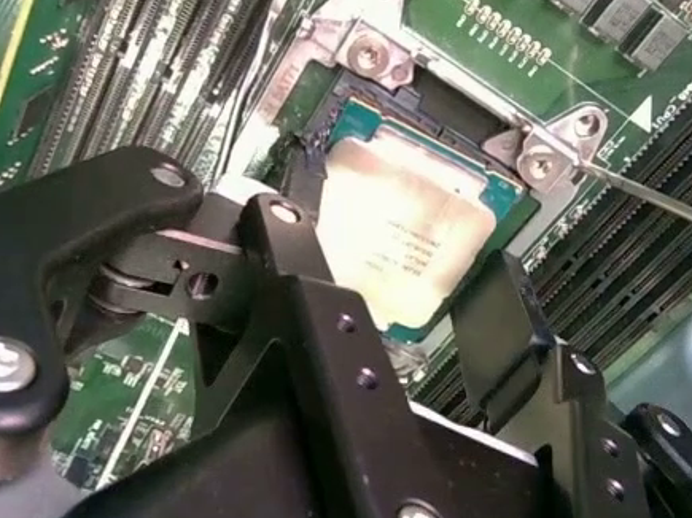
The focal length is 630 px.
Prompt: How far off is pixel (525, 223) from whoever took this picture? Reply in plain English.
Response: Pixel (525, 223) lies at roughly 157mm from the camera.

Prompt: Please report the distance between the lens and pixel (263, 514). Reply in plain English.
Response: Measured from the camera, pixel (263, 514) is 64mm away.

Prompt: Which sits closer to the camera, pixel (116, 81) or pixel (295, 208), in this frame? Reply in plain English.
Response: Of pixel (116, 81) and pixel (295, 208), the camera is closer to pixel (295, 208).

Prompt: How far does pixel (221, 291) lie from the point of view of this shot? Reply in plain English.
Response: The distance between the lens and pixel (221, 291) is 109mm.

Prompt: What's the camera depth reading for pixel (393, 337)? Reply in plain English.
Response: Pixel (393, 337) sits 175mm from the camera.

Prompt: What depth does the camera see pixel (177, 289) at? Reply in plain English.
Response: The camera sees pixel (177, 289) at a depth of 107mm.

